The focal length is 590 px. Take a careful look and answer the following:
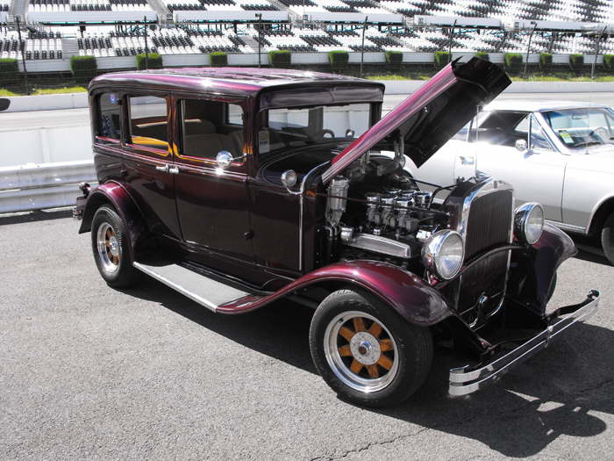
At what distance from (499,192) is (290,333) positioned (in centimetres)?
180

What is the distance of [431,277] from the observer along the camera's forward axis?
3.46 metres

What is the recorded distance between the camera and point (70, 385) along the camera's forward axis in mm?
3660

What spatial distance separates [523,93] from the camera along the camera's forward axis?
91.2 ft

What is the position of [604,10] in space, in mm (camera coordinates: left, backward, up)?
(-23484, -46250, 17363)

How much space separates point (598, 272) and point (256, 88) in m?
3.83

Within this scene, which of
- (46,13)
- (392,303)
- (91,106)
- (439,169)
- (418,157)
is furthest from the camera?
(46,13)

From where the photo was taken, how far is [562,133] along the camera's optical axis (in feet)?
20.8

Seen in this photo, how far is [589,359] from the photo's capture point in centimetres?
393

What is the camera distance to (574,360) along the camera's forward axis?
3920 millimetres

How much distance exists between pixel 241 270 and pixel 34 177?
186 inches

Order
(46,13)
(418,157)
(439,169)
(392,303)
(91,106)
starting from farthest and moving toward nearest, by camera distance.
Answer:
(46,13)
(439,169)
(91,106)
(418,157)
(392,303)

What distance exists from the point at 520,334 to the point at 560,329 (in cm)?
51

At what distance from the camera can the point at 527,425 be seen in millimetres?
3205

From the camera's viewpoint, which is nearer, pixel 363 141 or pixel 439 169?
pixel 363 141

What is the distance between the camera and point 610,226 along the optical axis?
578 cm

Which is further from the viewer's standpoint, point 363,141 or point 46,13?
point 46,13

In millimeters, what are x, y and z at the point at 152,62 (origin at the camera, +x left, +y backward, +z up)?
(6781, -25688, 7338)

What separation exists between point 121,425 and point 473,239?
2325mm

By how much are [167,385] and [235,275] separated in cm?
108

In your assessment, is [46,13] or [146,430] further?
[46,13]

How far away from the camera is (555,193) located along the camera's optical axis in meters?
6.13

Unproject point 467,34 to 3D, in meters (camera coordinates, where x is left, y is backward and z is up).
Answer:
(-10.05, -36.81, 12.28)
